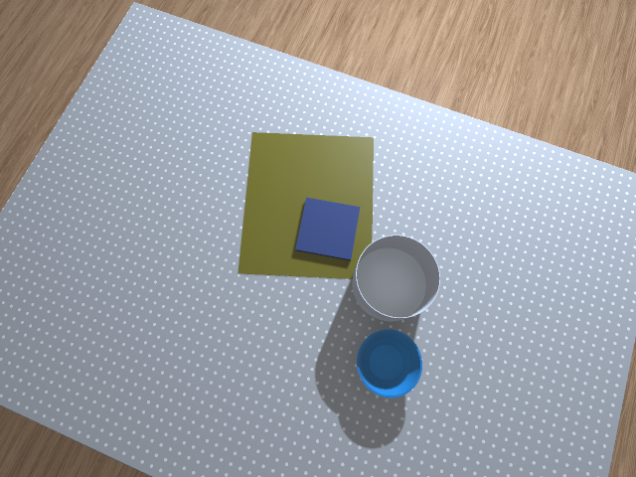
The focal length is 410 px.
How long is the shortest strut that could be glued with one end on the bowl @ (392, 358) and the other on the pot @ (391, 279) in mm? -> About 15mm.
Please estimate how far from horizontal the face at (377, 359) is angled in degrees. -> About 0 degrees.
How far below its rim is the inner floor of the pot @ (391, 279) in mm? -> About 78mm.
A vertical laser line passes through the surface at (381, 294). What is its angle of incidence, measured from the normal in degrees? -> About 0 degrees.
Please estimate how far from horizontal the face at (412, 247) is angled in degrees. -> About 89 degrees.
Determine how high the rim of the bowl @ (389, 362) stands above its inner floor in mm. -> About 35mm.
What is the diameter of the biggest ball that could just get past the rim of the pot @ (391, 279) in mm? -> About 126mm.
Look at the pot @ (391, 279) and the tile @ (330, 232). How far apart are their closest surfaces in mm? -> About 13mm.
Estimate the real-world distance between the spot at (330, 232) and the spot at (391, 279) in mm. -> About 134mm.
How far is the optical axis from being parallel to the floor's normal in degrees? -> About 15 degrees.
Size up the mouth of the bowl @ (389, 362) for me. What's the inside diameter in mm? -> About 95mm.
